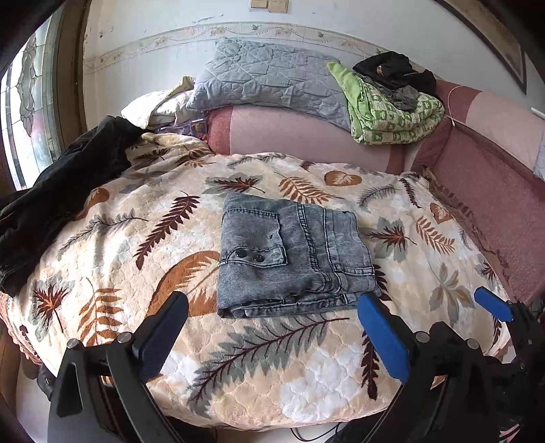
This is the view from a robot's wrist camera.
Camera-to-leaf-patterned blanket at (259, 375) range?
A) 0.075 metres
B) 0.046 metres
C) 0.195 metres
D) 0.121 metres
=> C
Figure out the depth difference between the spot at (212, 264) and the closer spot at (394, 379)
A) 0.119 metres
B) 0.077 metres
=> A
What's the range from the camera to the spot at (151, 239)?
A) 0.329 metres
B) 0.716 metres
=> A
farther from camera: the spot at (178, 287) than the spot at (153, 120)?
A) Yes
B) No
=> B
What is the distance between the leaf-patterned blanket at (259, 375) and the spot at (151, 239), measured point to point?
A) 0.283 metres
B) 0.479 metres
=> A
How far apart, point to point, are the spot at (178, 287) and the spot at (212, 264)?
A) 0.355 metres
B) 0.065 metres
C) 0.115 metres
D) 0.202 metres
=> B
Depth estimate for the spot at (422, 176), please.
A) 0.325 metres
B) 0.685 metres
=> B
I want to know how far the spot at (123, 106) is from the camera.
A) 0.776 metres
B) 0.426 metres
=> A
